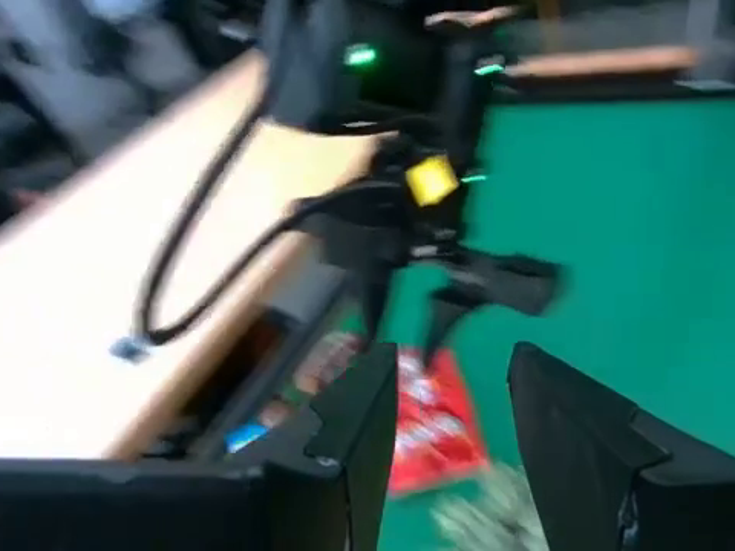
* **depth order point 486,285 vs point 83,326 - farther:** point 83,326
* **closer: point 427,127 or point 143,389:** point 427,127
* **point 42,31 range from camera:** 3164 millimetres
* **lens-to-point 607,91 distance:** 691 millimetres
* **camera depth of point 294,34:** 240 millimetres
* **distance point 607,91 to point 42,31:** 3619 millimetres
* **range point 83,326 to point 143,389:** 202 millimetres
